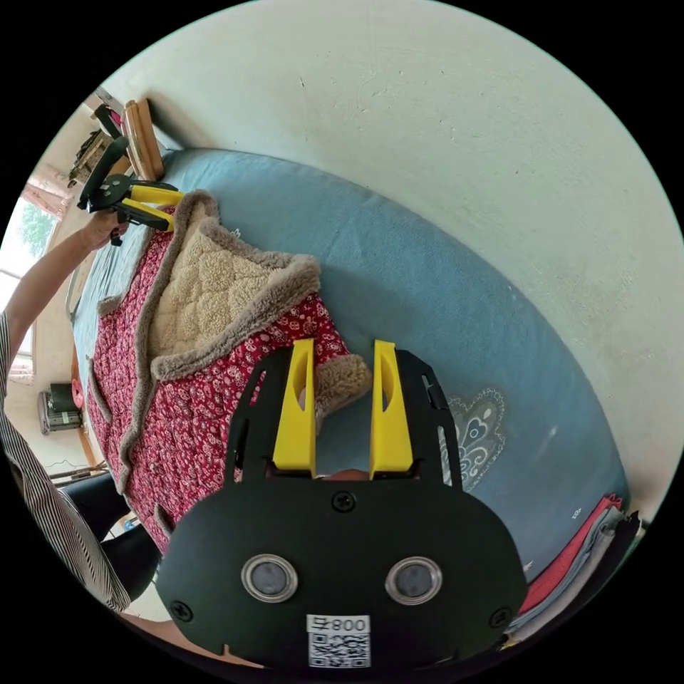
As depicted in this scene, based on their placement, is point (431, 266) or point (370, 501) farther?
point (431, 266)

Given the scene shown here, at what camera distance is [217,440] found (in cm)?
17.8

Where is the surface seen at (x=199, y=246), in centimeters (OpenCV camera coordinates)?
(-17.2, -12.3, 19.0)

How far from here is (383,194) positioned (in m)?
0.201

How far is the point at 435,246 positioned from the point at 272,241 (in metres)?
0.186

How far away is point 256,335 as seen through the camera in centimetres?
17.5

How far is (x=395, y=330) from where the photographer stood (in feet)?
0.603

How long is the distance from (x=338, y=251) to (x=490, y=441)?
25.9 centimetres

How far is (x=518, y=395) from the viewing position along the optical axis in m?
0.163

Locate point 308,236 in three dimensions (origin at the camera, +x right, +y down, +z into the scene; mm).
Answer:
(-36, -125, 204)

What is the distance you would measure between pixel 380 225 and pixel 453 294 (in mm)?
108

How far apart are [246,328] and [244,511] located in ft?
0.528

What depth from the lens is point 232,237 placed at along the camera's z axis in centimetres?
19.6

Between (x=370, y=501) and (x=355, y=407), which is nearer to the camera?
(x=370, y=501)

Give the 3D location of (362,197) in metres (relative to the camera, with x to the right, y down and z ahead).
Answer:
(0.026, -0.180, 0.202)

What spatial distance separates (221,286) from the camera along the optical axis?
7.80 inches

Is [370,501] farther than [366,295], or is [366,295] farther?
[366,295]

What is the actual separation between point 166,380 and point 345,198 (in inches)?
12.26

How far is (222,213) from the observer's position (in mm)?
232

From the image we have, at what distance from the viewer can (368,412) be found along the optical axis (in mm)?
183

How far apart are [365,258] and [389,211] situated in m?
0.073
